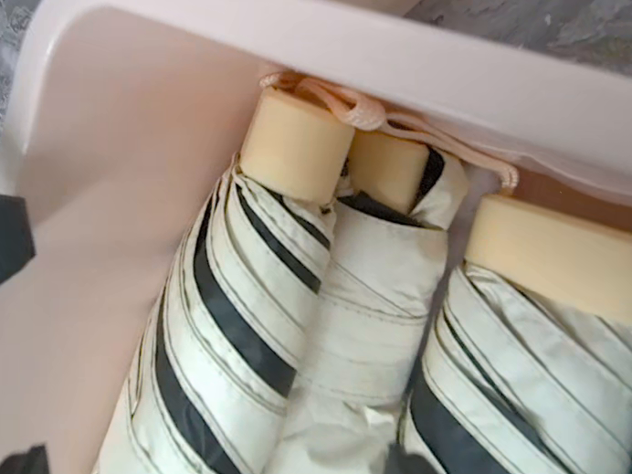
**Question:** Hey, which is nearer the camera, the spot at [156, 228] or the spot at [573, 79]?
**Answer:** spot at [573, 79]

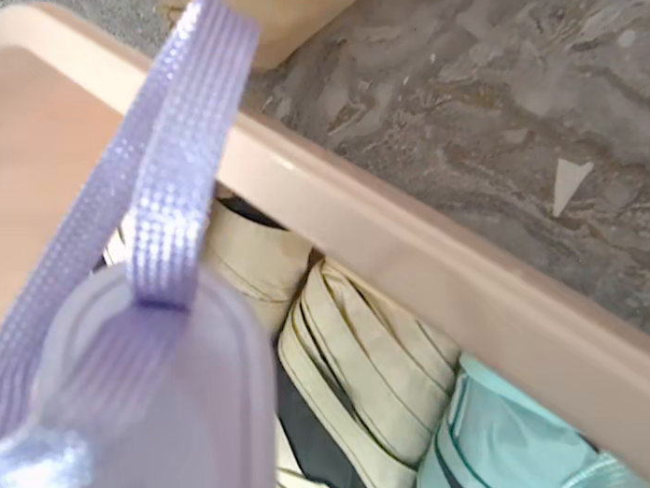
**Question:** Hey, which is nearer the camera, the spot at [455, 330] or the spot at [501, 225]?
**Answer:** spot at [455, 330]

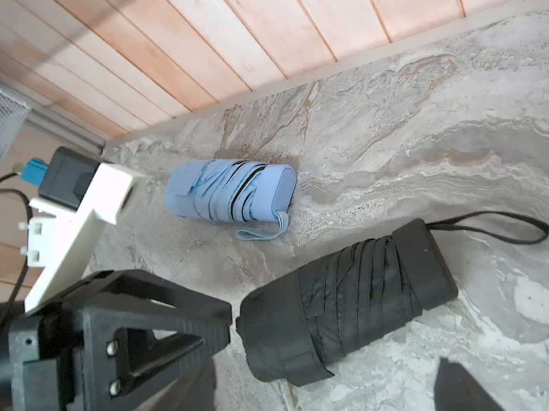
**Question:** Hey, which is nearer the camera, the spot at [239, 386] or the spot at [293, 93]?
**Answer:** spot at [239, 386]

